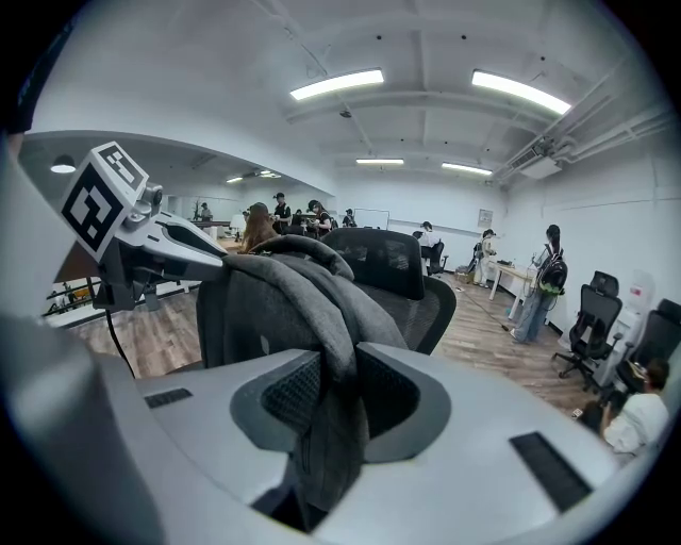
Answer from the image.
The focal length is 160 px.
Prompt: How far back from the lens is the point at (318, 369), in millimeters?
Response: Roughly 92 mm from the viewpoint.

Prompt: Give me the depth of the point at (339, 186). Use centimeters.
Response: It's roughly 546.4 cm from the lens.

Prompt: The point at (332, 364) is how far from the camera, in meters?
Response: It's about 0.095 m away.

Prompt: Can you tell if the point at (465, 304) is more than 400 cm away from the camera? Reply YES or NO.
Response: NO

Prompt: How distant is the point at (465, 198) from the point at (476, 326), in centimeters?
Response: About 394.3 cm apart.

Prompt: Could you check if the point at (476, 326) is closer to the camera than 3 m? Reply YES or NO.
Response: YES

